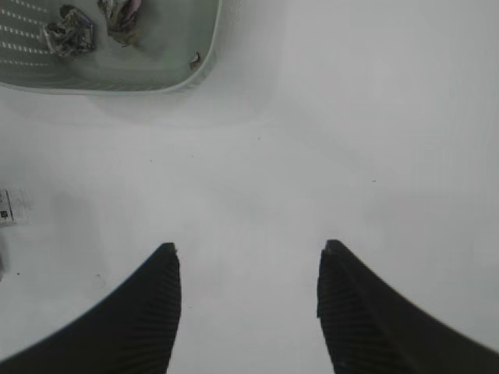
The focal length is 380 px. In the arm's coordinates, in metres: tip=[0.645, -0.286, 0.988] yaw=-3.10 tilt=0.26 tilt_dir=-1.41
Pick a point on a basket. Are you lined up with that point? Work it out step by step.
Basket: pixel (182, 27)
Spot straight below the gripper: (250, 164)
Gap right in the picture ≈ -0.054 m
Gap up in the picture ≈ 0.107 m
Picture right, in the arm's axes = (cos(yaw), sin(yaw)) = (cos(-3.10), sin(-3.10)) = (-0.999, -0.042)
Picture up, in the arm's axes = (-sin(yaw), cos(yaw)) = (0.042, -0.999)
Move = gap right · picture right + gap up · picture up = -0.054 · (-0.999, -0.042) + 0.107 · (0.042, -0.999) = (0.058, -0.105) m
Target = tip + move = (0.645, -0.286) + (0.058, -0.105) = (0.703, -0.391) m
Length of the move = √(0.058² + (-0.105)²) = 0.120 m
Lined up (within 0.02 m)? 0.120 ≥ 0.02, so no
